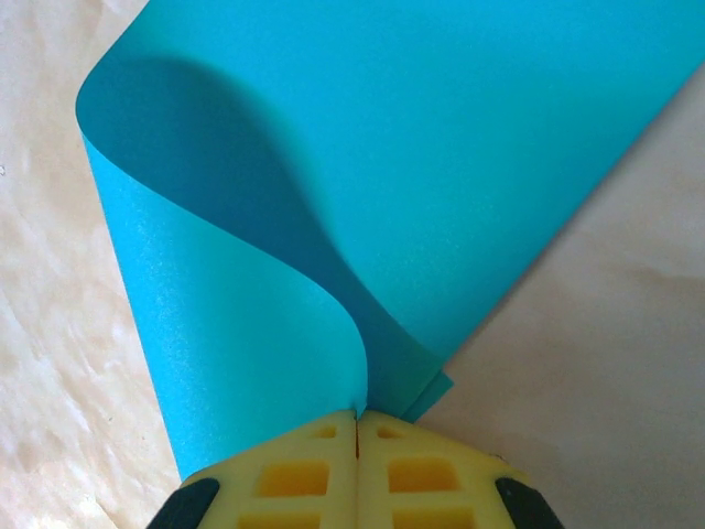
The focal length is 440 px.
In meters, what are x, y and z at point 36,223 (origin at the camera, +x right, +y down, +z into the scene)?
(-0.105, -0.015, 0.143)

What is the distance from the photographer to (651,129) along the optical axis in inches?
2.40

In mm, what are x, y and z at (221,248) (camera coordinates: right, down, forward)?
(-29, -5, 96)

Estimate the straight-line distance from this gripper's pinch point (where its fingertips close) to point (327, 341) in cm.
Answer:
2.2

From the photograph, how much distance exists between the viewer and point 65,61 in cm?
12.1

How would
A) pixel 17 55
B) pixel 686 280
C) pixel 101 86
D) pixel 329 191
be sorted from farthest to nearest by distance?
pixel 17 55, pixel 101 86, pixel 329 191, pixel 686 280

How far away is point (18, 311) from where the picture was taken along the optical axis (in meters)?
0.159

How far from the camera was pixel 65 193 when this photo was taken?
132 millimetres

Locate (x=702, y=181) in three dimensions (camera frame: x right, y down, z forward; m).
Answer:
(0.048, -0.012, 0.059)

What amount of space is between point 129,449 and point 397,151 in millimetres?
129

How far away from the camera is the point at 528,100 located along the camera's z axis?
66 mm

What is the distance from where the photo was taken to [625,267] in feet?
0.214

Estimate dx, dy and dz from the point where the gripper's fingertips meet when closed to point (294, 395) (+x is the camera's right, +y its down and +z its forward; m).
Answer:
(-0.013, -0.008, 0.002)

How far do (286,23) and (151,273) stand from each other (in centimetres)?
6.4

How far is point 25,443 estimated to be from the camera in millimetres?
175

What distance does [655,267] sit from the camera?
0.208ft

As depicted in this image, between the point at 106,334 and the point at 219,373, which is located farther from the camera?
the point at 106,334

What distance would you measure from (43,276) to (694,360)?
17.7cm

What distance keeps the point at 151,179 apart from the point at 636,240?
0.320ft

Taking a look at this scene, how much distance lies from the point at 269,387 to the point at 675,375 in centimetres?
7.6

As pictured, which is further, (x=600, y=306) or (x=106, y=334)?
(x=106, y=334)

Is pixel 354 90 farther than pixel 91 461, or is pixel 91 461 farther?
pixel 91 461

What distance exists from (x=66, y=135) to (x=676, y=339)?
15.5cm

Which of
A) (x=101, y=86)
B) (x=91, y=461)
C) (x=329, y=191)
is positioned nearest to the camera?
(x=329, y=191)

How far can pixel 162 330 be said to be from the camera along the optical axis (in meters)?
0.107

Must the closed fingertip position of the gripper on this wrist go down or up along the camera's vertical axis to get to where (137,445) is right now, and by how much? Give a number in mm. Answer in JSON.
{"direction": "down", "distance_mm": 21}

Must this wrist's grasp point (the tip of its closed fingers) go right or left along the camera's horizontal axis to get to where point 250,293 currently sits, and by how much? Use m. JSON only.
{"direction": "left", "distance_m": 0.023}
